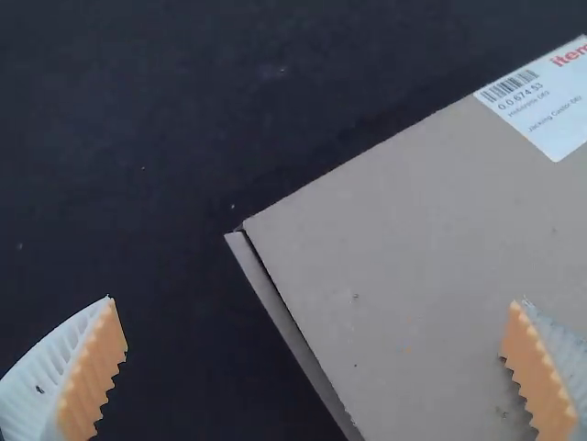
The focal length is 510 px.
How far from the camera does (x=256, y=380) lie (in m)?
0.237

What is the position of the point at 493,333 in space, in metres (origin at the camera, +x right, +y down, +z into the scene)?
(0.052, 0.030, 0.138)

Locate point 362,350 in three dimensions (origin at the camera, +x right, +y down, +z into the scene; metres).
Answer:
(0.013, 0.034, 0.141)

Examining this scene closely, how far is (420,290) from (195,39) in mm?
215

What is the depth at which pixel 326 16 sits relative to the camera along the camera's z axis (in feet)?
0.917

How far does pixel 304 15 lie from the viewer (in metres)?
0.280

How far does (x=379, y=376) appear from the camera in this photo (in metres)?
0.137

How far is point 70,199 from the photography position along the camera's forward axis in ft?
0.856

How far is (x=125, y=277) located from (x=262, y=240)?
128mm

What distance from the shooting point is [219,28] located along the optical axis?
281mm

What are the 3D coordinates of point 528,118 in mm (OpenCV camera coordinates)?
(77, -40, 164)

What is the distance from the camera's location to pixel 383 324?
14.3cm

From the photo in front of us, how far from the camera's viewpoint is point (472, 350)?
13.7 centimetres

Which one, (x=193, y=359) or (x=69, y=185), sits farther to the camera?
(x=69, y=185)

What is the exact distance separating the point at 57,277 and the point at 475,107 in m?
0.231

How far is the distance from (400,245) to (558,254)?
52mm

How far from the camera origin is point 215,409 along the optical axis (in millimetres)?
234

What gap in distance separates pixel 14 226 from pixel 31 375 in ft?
0.682

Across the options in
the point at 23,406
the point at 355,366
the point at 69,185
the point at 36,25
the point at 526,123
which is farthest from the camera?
the point at 36,25

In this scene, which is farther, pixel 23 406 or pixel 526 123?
pixel 526 123

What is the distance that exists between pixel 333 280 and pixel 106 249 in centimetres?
15.8

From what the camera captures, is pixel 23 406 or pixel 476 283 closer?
pixel 23 406

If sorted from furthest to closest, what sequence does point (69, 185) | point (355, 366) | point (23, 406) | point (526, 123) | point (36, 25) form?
point (36, 25) → point (69, 185) → point (526, 123) → point (355, 366) → point (23, 406)
